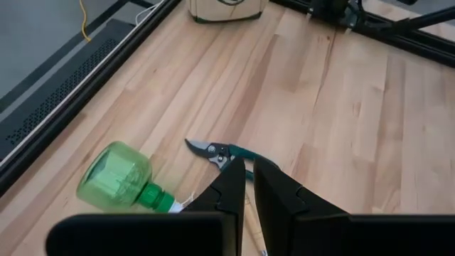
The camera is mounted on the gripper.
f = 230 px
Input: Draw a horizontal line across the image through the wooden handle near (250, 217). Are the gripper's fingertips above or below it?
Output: Above.
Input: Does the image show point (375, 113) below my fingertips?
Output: No.
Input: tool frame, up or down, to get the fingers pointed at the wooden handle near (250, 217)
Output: Down.
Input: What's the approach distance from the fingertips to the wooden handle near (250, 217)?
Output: About 7.4 in.
